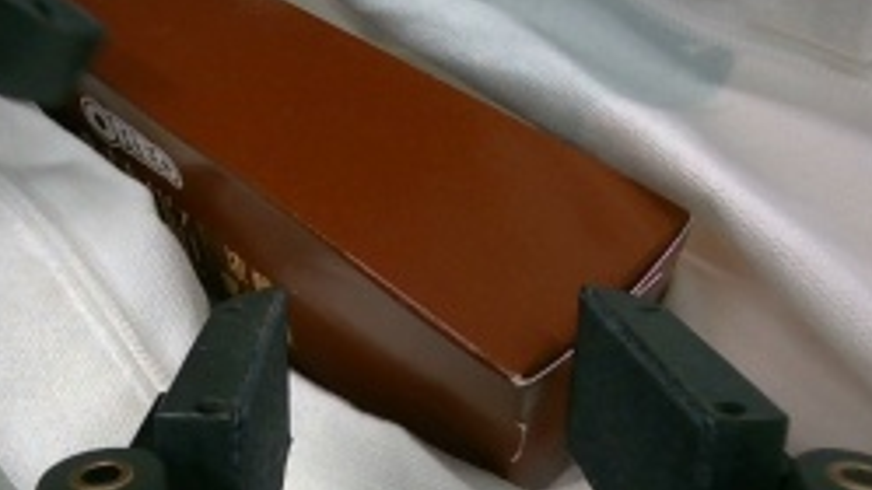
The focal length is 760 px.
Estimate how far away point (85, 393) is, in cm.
13.0
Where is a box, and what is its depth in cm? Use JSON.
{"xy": [379, 194], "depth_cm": 13.5}
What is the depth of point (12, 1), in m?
0.12
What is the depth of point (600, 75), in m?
0.15
